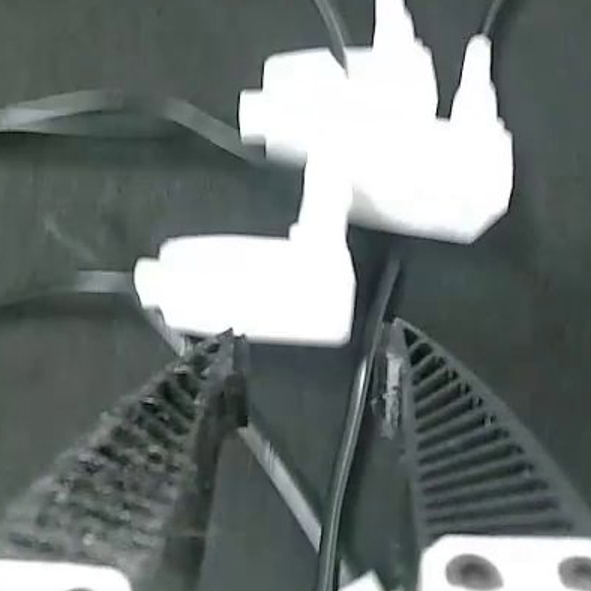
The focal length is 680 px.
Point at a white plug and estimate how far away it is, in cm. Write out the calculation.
Location: (429, 174)
Edges: (312, 49), (509, 198)
Size in pixels = √((509 - 312)² + (198 - 49)²) = 247 px
Actual size ≈ 7.0 cm
Distance from the camera = focal length × actual size / size in pixels = 680 × 7.0 / 247 = 19.3 cm
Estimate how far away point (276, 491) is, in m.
0.187
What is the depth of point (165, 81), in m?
0.214
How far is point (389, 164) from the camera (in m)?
0.184
